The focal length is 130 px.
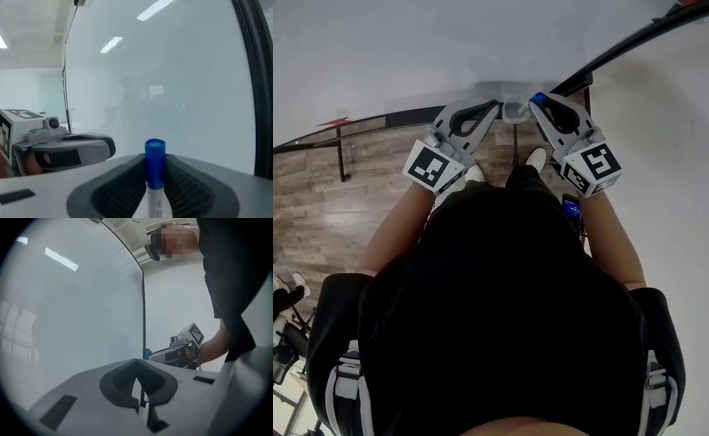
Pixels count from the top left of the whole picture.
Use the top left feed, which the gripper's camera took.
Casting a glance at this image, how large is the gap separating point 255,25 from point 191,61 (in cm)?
6.9

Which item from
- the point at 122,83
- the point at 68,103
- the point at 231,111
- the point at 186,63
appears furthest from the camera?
the point at 68,103

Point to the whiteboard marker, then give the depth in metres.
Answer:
(156, 202), 0.113 metres

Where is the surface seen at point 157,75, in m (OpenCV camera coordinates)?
(0.028, -0.046, 0.168)

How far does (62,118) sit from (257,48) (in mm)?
4898

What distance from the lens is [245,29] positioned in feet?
0.216

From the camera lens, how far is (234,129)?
3.74 inches

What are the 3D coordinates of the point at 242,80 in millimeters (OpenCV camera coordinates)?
(85, -21, 82)

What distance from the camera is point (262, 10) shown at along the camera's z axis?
0.052m

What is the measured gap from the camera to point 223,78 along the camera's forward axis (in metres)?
0.096

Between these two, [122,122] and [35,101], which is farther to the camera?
[35,101]

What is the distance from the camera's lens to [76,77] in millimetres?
618

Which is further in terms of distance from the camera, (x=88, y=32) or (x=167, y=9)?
(x=88, y=32)

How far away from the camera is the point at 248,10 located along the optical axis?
2.33 inches

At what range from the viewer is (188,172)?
75mm

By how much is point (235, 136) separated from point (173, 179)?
65 mm

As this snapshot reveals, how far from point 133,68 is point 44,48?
16.813ft

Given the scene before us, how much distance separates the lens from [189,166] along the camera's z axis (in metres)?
0.082
